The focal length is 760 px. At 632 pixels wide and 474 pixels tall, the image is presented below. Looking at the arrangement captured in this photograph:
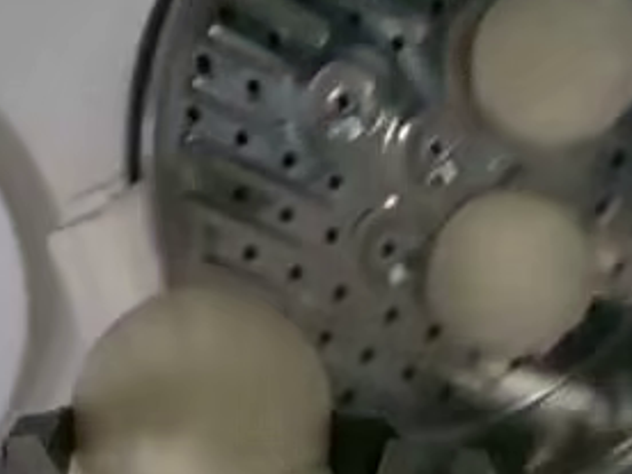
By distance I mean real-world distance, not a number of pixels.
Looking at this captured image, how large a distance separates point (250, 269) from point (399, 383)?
98 mm

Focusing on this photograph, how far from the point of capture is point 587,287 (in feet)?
1.233

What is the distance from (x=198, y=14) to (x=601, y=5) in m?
0.167

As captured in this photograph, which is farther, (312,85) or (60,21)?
(60,21)

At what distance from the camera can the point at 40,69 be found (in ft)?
1.452

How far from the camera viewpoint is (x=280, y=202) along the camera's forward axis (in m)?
0.357

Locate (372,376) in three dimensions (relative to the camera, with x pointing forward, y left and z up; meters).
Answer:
(0.387, -0.026, -0.069)

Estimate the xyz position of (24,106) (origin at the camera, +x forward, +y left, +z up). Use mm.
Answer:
(442, 178, 81)

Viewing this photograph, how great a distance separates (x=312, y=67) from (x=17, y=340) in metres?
0.242

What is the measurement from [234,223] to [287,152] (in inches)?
1.59

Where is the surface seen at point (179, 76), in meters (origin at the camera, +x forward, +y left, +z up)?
(0.327, 0.060, 0.070)

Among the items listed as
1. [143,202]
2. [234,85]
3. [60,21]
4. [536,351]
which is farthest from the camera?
[60,21]

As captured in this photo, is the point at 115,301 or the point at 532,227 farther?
the point at 532,227

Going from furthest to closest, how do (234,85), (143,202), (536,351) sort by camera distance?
(536,351)
(234,85)
(143,202)

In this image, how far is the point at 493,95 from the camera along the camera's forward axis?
357mm

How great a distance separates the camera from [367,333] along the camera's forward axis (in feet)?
1.255

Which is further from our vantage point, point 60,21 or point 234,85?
point 60,21

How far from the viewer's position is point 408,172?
37.5cm

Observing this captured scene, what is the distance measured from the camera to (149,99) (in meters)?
0.318

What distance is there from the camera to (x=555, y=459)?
1.147 ft

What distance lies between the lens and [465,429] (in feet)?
1.299

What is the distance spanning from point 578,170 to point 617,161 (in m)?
0.020

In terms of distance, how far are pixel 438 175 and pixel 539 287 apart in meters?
0.068
